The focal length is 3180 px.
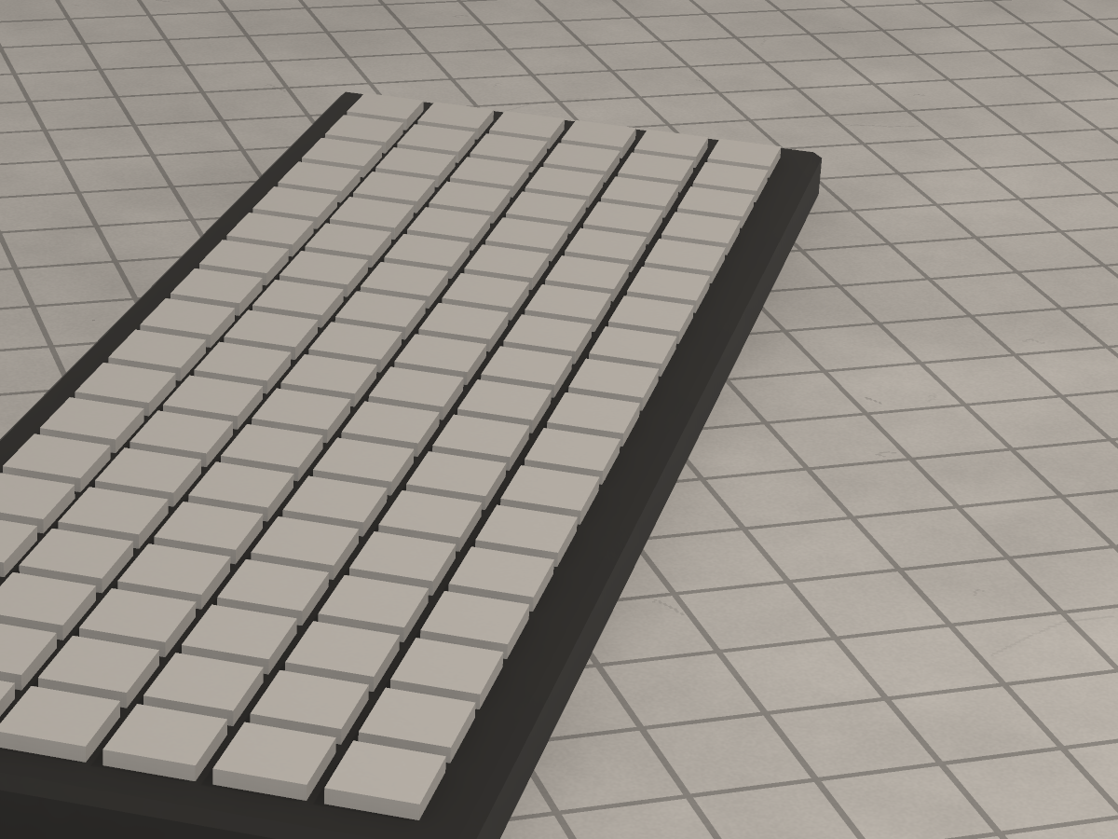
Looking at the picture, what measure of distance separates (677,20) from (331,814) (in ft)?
1.62

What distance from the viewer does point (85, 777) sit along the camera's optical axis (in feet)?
1.70

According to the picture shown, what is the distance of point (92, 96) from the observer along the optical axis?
0.87 meters

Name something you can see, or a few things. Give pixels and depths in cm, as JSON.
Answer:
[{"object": "keyboard", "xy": [370, 474], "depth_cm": 62.2}]

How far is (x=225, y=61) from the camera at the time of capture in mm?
907

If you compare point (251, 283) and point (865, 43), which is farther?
point (865, 43)

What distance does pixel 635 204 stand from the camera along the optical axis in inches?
30.33

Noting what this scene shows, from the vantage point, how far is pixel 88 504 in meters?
0.60

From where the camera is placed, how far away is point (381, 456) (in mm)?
630

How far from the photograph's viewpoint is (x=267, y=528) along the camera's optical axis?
0.60 metres

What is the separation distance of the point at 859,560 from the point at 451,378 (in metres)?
0.10

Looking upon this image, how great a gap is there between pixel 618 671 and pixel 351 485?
6.7 cm

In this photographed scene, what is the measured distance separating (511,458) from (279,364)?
6.4 centimetres

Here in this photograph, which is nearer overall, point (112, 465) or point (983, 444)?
point (112, 465)

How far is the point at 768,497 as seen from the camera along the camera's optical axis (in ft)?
2.17

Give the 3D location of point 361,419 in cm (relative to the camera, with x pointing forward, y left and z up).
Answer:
(64.6, 4.0, 0.0)

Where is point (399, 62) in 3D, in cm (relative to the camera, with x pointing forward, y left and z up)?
(91.4, 4.6, 10.2)

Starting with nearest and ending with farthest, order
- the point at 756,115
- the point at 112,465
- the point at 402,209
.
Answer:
the point at 112,465 < the point at 402,209 < the point at 756,115
